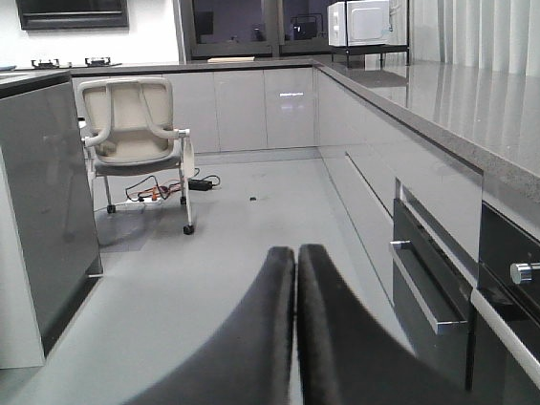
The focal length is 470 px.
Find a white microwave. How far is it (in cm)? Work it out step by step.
Position in the image: (368, 20)
Edge pixels: (358, 0), (360, 45)
Apparent size = √((360 − 358)² + (45 − 0)²) = 45 px
True size ≈ 24.6 cm
Distance = focal length × true size ÷ apparent size = 470 × 24.6 ÷ 45 = 256.9 cm
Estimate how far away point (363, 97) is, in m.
1.858
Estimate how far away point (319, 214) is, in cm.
274.9
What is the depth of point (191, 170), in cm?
258.5
